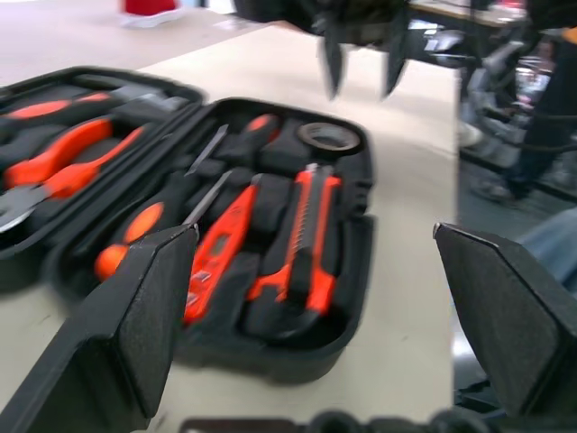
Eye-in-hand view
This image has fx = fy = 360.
Q: Is the distance from the camera to the point at column 105, row 297 greater than the distance to the point at column 150, row 161?
[A] No
[B] Yes
A: [A]
Q: Can you tell if the point at column 315, row 124 is more than 20 centimetres away from the camera?
[A] No
[B] Yes
A: [B]
Q: The point at column 206, row 194 or the point at column 432, row 374, farther from camera?
[A] the point at column 432, row 374
[B] the point at column 206, row 194
A: [B]
